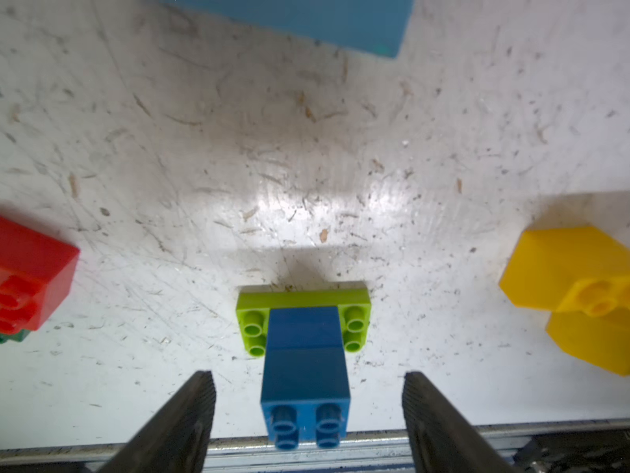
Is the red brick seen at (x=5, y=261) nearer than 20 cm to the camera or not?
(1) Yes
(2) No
1
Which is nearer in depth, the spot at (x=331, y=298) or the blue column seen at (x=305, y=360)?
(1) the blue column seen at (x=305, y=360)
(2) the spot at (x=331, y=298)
1
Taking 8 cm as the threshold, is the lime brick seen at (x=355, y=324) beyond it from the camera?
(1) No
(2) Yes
2
